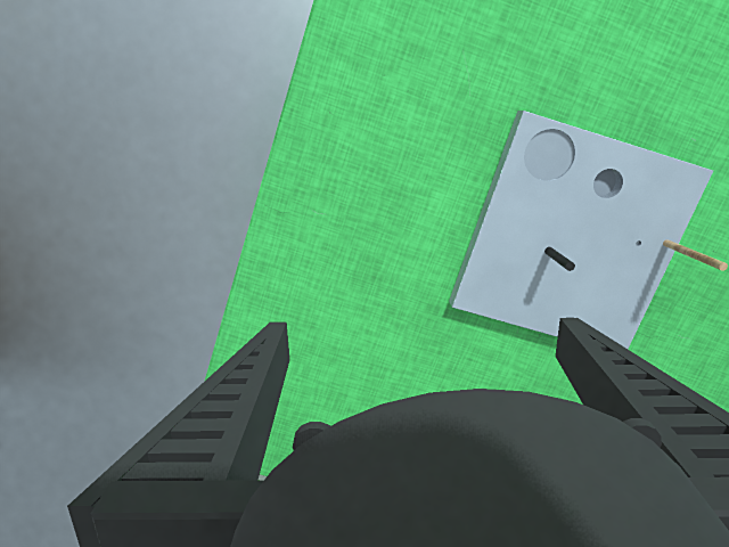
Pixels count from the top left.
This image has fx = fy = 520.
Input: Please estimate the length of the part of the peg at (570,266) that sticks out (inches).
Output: 2
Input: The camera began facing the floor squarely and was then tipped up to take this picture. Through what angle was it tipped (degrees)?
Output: 17
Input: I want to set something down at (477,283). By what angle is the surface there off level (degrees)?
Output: 0
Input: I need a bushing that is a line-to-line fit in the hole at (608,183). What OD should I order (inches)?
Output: 1
